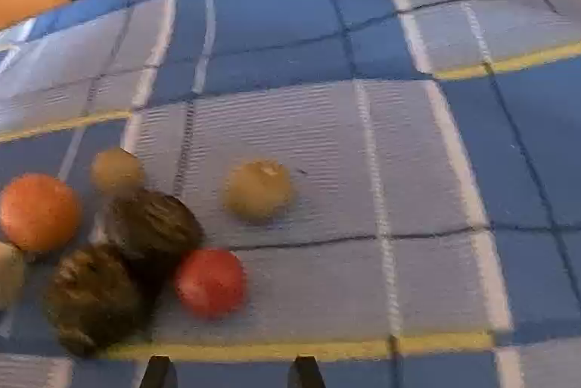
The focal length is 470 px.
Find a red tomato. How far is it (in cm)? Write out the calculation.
Position in the image: (209, 283)
Opposite edges: (175, 283), (246, 283)
Apparent span = 246 - 175 = 71 px
Physical span: about 2.7 cm
Distance from the camera = focal length * physical span / apparent span = 470 * 2.7 / 71 = 17.9 cm
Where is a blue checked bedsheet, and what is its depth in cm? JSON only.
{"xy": [558, 248], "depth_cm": 15.4}
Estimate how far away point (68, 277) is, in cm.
17.5
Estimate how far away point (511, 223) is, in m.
0.167
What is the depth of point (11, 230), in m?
0.202
